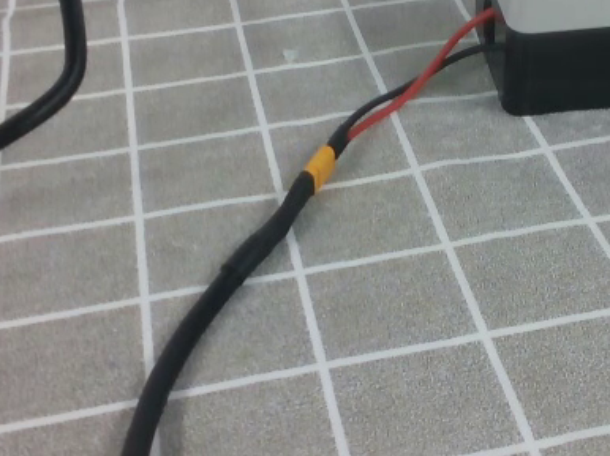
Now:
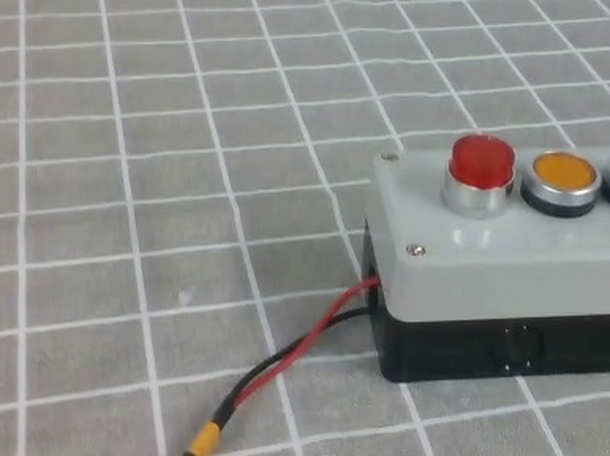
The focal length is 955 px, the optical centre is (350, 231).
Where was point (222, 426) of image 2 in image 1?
[337, 154]
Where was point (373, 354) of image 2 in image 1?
[492, 93]
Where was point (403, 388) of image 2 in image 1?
[527, 120]
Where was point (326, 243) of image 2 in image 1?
[435, 3]
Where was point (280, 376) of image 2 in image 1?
[394, 114]
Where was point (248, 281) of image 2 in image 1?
[355, 39]
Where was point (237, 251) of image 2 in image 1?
[342, 15]
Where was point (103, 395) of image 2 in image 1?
[213, 138]
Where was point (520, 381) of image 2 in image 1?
out of view
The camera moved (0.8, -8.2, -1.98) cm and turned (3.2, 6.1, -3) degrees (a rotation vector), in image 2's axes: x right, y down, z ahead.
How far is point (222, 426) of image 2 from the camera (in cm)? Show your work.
Same point in image 1: (337, 154)
Lens distortion: small
Without the rotation = (337, 154) rotated by (-3.2, -6.1, 3) degrees = (238, 204)
Shift in y = 204 - 426 = -222 px
Pixels from centre = 204 - 231 = -27 px
Depth = (focal length * move down - pixels from centre * move ahead) / shift = (955 * (-8.2) - (-27) * (-1.98)) / (-222) = (-7831 - 53.46) / (-222) = -7884.46 / (-222) = 35.5 cm
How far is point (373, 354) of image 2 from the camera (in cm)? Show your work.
Same point in image 1: (492, 93)
Lens distortion: small
Without the rotation = (492, 93) rotated by (-3.2, -6.1, 3) degrees = (394, 153)
Shift in y = 153 - 354 = -201 px
Pixels from centre = 153 - 231 = -78 px
Depth = (focal length * move down - pixels from centre * move ahead) / shift = (955 * (-8.2) - (-78) * (-1.98)) / (-201) = (-7831 - 154.44) / (-201) = -7985.44 / (-201) = 39.7 cm
